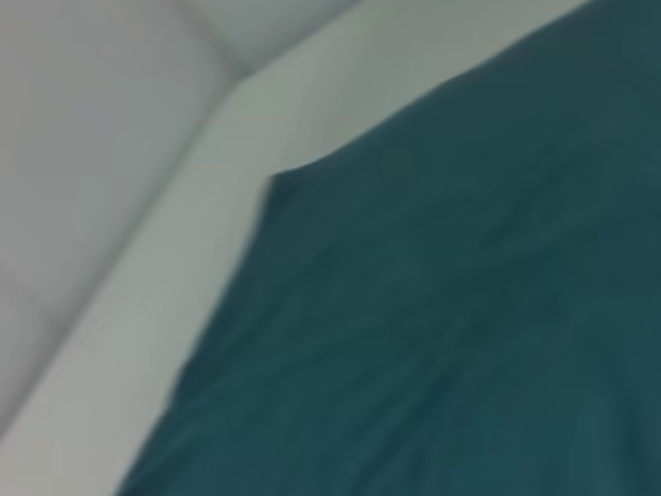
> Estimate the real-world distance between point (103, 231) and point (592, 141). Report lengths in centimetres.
64.9 cm
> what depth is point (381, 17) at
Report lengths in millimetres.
1048 mm
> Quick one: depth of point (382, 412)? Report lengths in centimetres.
54.5 cm
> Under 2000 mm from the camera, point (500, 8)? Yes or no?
yes
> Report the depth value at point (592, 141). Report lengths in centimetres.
58.7 cm
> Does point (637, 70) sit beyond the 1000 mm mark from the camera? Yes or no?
no
